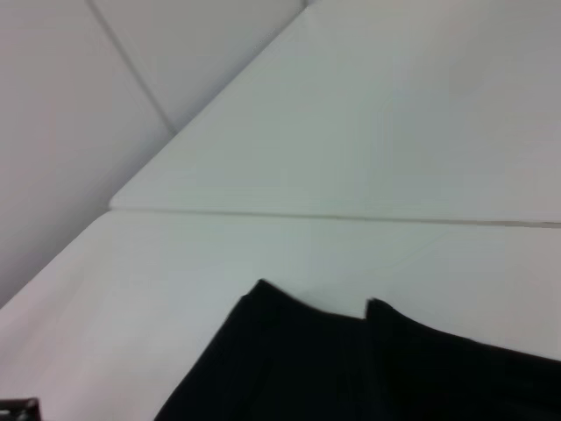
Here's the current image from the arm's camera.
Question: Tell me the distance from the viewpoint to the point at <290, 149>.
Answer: I'd estimate 61.5 cm.

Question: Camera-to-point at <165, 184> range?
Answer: The camera is 71.2 cm from the point at <165, 184>.

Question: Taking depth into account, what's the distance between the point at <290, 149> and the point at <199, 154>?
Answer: roughly 17.4 cm

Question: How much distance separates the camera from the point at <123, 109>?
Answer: Approximately 80.5 cm.

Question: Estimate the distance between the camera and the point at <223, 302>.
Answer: Around 44.8 cm.

